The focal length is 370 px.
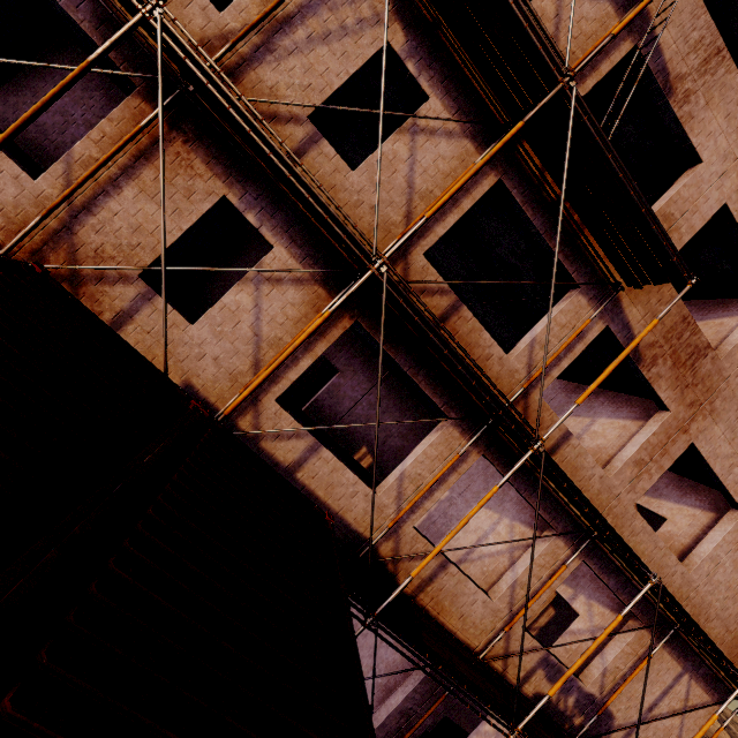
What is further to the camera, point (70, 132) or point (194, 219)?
point (70, 132)

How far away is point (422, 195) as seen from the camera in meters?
7.03

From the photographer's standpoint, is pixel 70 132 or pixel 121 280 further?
pixel 70 132

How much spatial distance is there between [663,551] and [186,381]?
39.5ft

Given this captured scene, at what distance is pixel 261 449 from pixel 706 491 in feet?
43.2

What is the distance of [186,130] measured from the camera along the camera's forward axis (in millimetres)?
6113

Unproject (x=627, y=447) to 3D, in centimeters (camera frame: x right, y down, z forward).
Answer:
(634, 193, 903)

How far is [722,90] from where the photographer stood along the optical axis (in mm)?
8023

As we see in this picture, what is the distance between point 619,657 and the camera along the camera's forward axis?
9.62 meters

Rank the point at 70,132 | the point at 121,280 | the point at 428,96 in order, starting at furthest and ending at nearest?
the point at 70,132 → the point at 428,96 → the point at 121,280

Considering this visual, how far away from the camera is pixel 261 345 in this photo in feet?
22.3

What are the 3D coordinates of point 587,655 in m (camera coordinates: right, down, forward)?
(4.17, 5.47, 7.04)

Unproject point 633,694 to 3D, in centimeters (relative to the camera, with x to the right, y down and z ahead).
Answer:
(709, 873, 989)

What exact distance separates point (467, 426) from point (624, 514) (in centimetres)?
491

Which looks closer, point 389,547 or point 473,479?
point 389,547

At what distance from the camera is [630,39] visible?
7.45 metres

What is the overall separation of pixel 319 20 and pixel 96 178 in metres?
4.59

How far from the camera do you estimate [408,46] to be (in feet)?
21.8

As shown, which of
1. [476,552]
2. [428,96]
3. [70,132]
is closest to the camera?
[428,96]

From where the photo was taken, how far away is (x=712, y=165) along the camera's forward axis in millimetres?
8219

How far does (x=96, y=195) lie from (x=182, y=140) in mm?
1661

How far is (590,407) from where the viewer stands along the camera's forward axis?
1141cm

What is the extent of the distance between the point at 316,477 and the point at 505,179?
7.02 m
